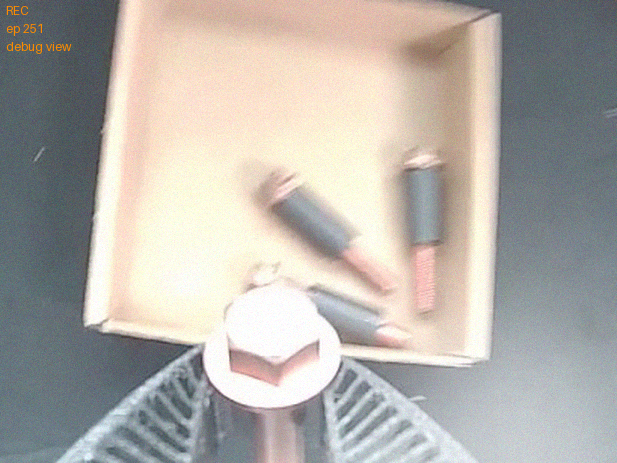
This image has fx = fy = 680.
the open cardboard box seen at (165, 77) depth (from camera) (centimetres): 30.3
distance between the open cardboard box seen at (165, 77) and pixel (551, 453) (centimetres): 23.9
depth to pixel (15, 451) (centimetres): 27.3
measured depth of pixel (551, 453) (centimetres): 30.4
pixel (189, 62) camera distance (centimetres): 30.6
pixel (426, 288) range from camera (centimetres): 30.3
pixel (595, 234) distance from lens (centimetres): 32.4
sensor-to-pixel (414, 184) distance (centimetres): 30.5
